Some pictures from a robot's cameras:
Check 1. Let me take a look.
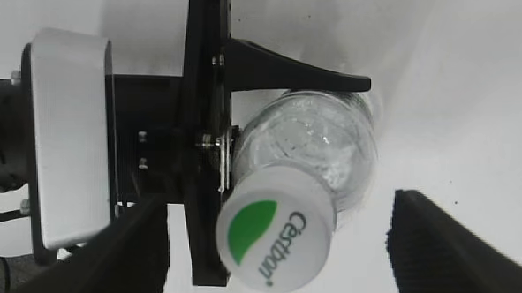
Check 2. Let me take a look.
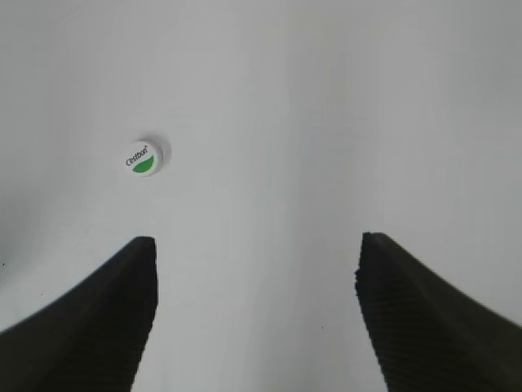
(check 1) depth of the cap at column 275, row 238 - 4.4 inches
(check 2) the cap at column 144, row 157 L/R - left
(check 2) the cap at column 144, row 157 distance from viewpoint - 13.2 inches
